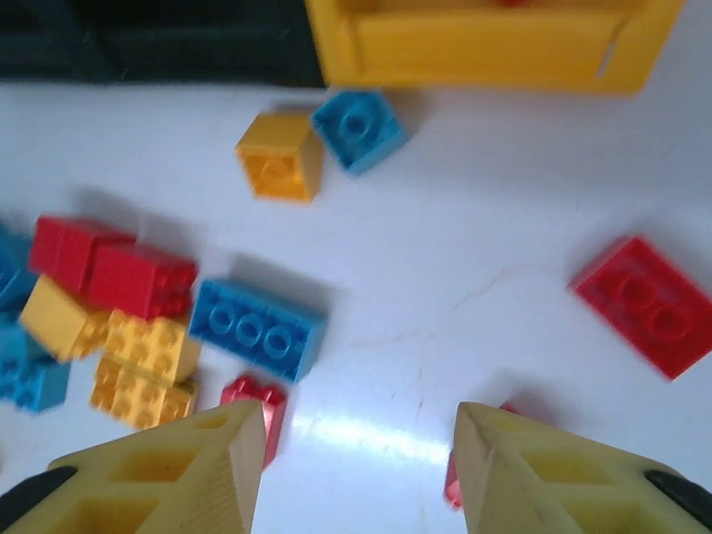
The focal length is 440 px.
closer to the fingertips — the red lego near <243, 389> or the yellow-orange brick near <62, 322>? red lego
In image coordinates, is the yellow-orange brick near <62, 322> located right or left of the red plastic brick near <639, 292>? left
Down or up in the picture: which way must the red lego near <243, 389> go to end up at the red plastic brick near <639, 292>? up
